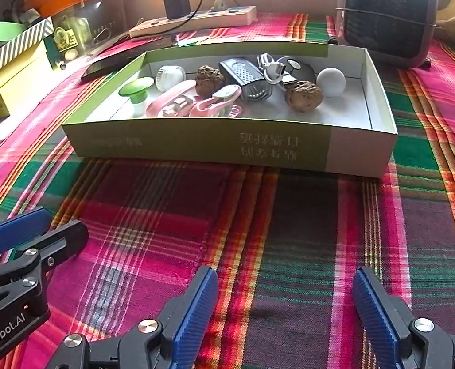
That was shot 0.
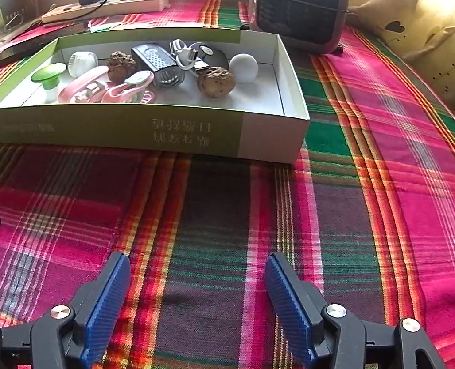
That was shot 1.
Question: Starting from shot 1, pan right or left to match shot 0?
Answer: left

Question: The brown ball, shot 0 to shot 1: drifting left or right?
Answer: left

